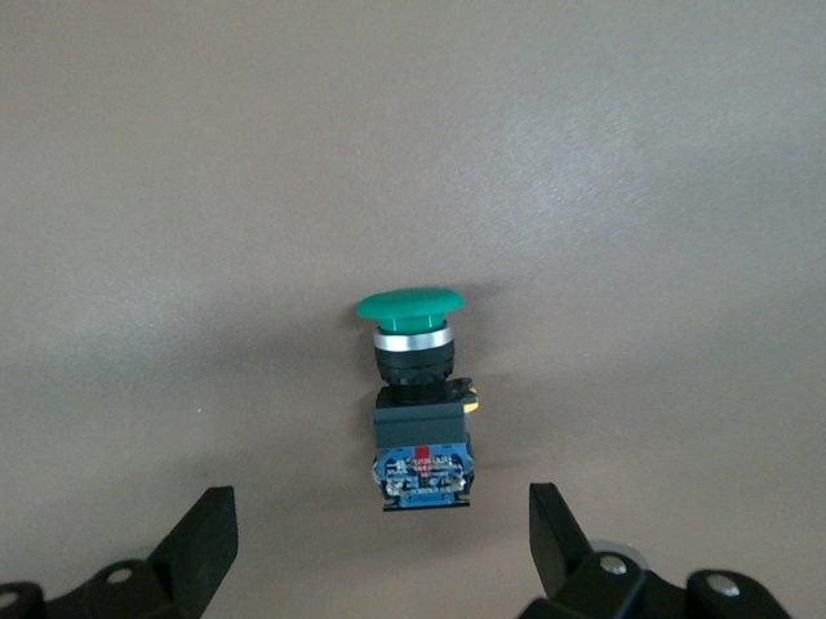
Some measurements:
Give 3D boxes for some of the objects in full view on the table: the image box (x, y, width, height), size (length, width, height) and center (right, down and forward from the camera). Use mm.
green push button switch: [358, 288, 107, 47], [36, 15, 29], [0, 0, 186] mm

